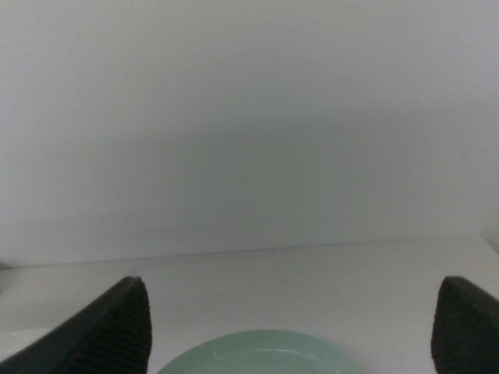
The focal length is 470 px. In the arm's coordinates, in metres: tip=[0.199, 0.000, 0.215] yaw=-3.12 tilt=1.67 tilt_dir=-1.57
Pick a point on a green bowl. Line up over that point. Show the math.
Green bowl: pixel (258, 354)
Where the gripper would land: below the picture
Gap right in the picture ≈ -0.039 m
Gap up in the picture ≈ 0.280 m
Picture right, in the arm's axes = (cos(yaw), sin(yaw)) = (cos(-3.12), sin(-3.12)) = (-1.000, -0.022)
Picture up, in the arm's axes = (-sin(yaw), cos(yaw)) = (0.022, -1.000)
Move = gap right * picture right + gap up * picture up = -0.039 * (-1.000, -0.022) + 0.280 * (0.022, -1.000) = (0.045, -0.279) m
Target = tip + move = (0.199, 0.000) + (0.045, -0.279) = (0.244, -0.279) m
Distance to move = sqrt(0.045^2 + (-0.279)^2) = 0.283 m
Already lined up (within 0.02 m)? 0.283 >= 0.02, so no
